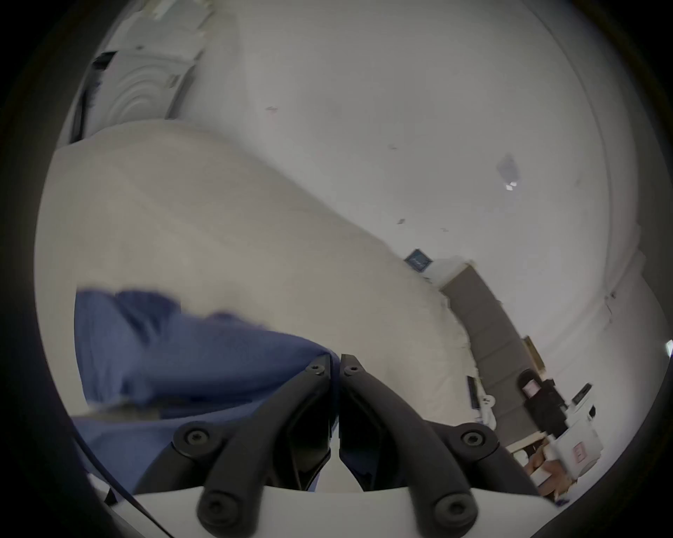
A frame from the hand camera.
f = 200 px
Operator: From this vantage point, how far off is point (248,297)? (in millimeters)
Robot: 354 millimeters from the camera.
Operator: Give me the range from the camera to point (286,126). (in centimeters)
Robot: It's 83.5 centimeters away.
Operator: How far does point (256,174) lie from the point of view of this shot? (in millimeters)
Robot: That's 720 millimeters.
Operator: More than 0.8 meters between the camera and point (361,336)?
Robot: no
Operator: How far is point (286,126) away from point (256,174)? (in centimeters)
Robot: roughly 37.5 centimeters
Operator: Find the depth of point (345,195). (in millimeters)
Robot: 1054 millimeters.
